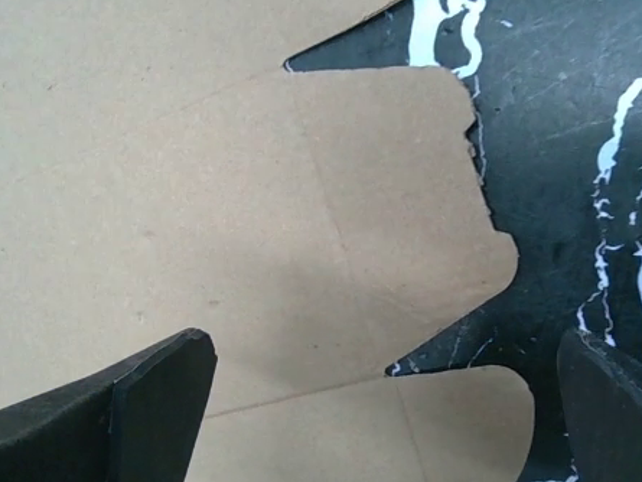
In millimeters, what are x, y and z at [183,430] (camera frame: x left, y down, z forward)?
(28, 40, 134)

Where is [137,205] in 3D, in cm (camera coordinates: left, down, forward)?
(5.6, -1.1, 20.7)

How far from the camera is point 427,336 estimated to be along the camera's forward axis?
0.562 ft

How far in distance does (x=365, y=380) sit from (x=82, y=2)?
0.143m

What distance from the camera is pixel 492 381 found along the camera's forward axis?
0.542ft

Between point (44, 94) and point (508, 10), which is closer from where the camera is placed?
point (508, 10)

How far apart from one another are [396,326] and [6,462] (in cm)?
11.3

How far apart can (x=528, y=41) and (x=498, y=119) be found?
0.065 feet

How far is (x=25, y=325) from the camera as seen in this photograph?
235 millimetres

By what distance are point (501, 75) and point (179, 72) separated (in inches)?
3.73

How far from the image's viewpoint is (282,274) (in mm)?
188

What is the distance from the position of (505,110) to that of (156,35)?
0.106 metres

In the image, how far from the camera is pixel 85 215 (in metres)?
0.216

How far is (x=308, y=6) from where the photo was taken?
173mm

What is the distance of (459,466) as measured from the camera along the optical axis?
0.568ft

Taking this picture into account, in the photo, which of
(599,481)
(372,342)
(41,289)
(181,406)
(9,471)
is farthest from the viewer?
(41,289)

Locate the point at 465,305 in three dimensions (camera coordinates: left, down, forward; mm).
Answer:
(-39, 17, 166)

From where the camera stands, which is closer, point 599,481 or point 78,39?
point 599,481

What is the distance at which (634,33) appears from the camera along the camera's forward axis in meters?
0.139

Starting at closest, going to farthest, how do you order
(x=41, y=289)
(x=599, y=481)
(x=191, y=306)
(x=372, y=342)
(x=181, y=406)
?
(x=599, y=481) < (x=181, y=406) < (x=372, y=342) < (x=191, y=306) < (x=41, y=289)

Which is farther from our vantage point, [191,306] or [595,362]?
[191,306]

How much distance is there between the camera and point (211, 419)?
8.14 inches

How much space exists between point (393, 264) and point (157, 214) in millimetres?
78
